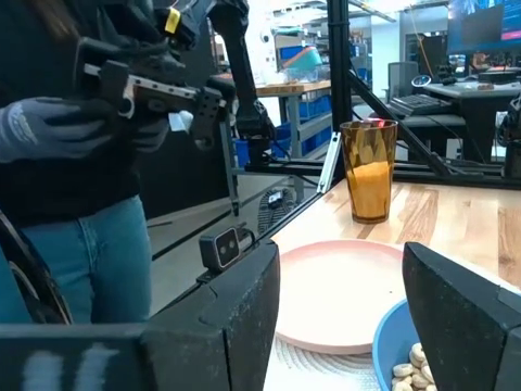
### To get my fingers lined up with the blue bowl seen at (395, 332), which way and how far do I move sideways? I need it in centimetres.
Lining my fingers up with the blue bowl seen at (395, 332) takes a sideways move of 6.0 cm right.

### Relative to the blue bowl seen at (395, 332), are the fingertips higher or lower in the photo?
The fingertips are higher in the photo.

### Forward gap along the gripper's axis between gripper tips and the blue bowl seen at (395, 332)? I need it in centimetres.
The fingertips would draw level with the blue bowl seen at (395, 332) after a forward move of 12.7 cm.

